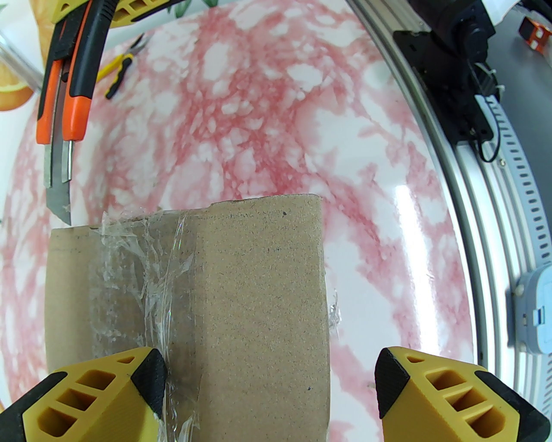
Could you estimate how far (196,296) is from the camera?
97mm

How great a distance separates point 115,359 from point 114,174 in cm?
30.9

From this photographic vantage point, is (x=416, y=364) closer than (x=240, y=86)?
Yes

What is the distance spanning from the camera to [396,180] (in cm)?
26.1

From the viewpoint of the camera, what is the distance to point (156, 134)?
33.0cm

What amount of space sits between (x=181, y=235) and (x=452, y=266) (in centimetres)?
23.9

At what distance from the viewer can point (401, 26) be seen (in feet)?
1.074

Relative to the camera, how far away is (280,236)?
0.098m

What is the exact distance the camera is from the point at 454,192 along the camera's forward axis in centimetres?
25.0

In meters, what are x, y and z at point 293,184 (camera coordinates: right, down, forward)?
(0.023, -0.037, 0.279)

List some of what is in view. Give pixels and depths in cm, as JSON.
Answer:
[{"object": "taped box", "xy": [241, 302], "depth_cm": 9.3}]

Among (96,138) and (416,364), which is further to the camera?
(96,138)

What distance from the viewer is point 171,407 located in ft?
0.282

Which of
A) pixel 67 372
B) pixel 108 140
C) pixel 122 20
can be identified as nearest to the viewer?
pixel 67 372

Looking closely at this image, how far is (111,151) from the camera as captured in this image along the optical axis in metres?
0.338

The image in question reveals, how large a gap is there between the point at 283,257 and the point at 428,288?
197mm

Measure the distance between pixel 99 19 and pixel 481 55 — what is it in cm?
31.0

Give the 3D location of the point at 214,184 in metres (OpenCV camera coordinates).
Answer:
(-0.056, -0.038, 0.293)
